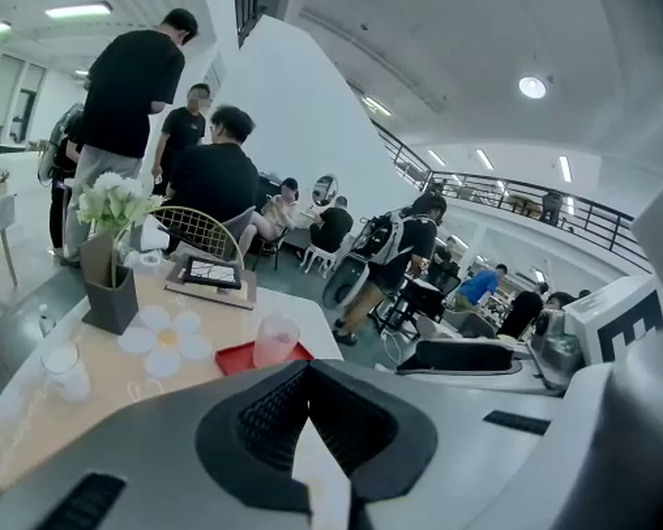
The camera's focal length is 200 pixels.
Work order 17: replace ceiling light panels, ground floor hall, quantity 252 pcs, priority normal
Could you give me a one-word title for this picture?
Gathering

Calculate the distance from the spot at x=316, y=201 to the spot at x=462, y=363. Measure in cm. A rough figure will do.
339 cm

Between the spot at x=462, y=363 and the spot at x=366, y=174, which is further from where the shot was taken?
the spot at x=366, y=174

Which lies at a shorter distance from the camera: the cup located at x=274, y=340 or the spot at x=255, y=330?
the cup located at x=274, y=340

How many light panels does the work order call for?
252 pcs

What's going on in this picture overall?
A gripper camera looks over a table with flowers and cups in a bright indoor space where several people are standing and sitting.

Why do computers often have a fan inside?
The fan moves air through the computer to keep its parts from overheating.

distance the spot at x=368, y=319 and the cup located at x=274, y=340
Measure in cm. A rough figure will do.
221 cm

